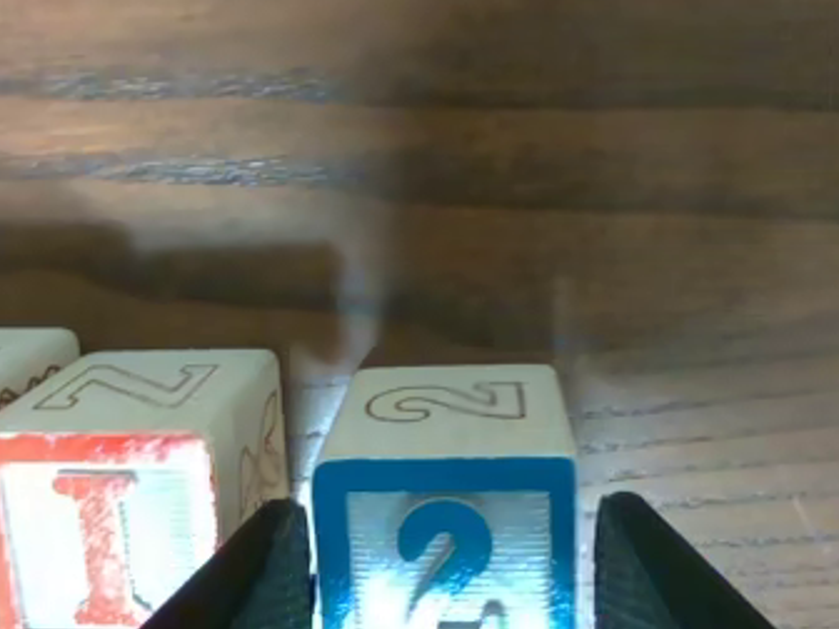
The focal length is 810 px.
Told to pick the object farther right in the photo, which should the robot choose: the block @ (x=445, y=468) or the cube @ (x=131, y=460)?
the block
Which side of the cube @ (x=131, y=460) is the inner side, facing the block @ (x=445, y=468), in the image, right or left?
right
